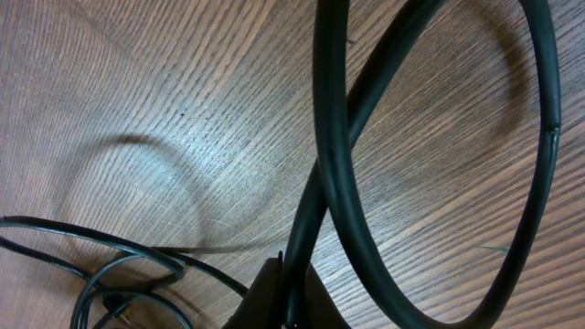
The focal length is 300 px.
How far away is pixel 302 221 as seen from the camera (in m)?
0.07

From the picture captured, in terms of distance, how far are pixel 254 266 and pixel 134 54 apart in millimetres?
146

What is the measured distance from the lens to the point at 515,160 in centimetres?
12.8

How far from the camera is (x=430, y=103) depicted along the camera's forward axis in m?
0.12

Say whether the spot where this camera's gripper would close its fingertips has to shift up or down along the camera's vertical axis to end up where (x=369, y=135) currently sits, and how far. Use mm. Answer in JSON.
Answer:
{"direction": "up", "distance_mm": 48}

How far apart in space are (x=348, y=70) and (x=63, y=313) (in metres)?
0.38

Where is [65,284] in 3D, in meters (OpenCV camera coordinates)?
(-0.211, 0.113, 0.275)

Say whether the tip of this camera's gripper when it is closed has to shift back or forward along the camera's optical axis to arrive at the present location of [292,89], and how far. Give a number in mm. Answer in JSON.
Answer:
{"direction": "forward", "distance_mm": 40}

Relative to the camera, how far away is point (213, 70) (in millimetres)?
139

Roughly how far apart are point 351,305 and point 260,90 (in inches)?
6.05

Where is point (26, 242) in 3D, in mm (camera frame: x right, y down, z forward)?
(-229, 68, 255)

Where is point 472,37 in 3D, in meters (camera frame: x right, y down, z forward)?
(0.068, -0.047, 0.109)

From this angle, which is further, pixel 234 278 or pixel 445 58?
pixel 234 278

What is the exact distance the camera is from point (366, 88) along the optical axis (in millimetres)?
67

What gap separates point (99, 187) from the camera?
0.20 m

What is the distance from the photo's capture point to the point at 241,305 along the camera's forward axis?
6.4cm

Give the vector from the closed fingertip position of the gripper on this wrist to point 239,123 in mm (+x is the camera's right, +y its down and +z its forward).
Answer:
(-25, -55, 55)

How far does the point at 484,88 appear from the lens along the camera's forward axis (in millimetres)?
117

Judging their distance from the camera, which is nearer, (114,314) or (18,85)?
(18,85)

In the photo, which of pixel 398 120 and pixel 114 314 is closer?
pixel 398 120

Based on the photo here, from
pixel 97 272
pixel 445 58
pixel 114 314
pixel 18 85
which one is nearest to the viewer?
pixel 445 58

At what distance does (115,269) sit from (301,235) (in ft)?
0.77

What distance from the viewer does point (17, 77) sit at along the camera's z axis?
16.7 cm

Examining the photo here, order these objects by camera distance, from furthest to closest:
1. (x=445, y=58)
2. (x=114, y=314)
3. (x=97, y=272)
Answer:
(x=114, y=314)
(x=97, y=272)
(x=445, y=58)

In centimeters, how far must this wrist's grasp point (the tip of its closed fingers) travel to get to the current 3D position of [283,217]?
7.9

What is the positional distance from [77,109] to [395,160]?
0.18 metres
